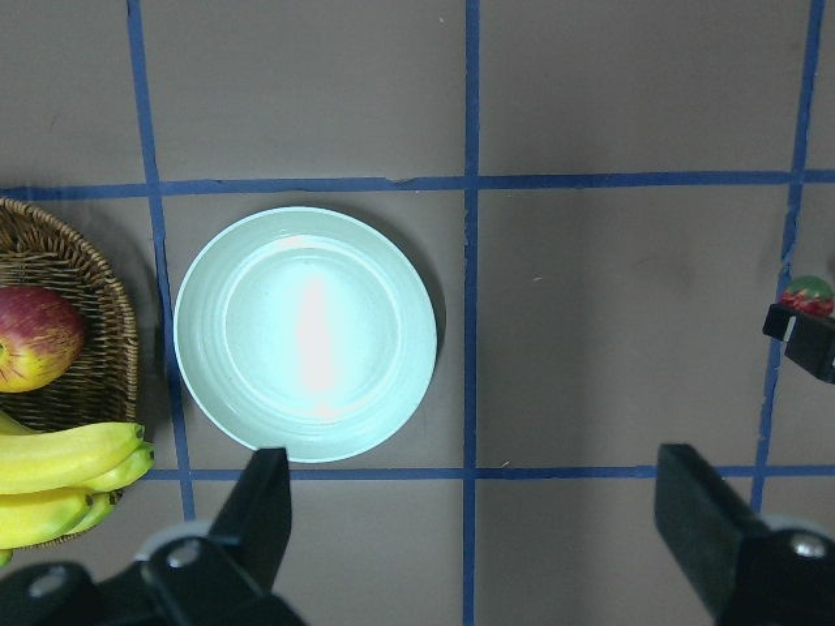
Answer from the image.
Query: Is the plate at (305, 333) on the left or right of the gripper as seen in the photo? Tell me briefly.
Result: Left, I think.
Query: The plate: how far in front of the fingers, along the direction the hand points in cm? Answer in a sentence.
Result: It's 31.0 centimeters.
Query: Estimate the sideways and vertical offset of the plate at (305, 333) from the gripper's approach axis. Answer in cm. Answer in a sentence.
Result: Go 11.3 centimeters to the left and 4.3 centimeters down.
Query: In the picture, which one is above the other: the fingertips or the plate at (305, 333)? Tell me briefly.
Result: The plate at (305, 333) appears above the fingertips in the picture.
